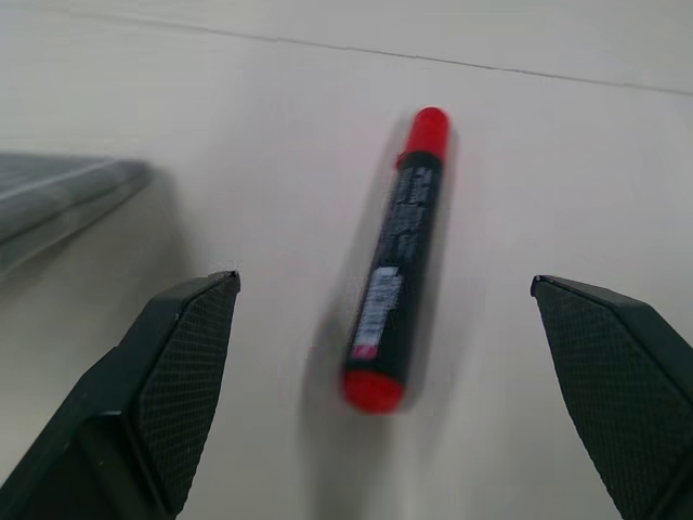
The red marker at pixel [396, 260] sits 14 cm from the camera.
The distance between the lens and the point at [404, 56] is 23 cm.
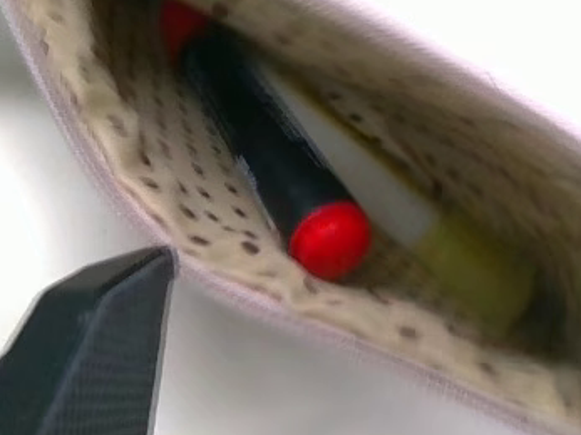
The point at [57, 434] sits 6 cm from the camera.
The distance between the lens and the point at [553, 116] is 9 cm.
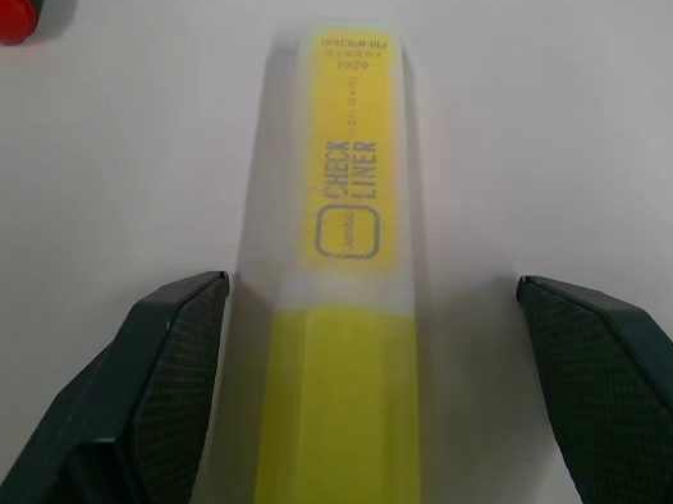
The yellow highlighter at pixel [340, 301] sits 9 cm from the camera.
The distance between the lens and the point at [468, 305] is 10 cm.
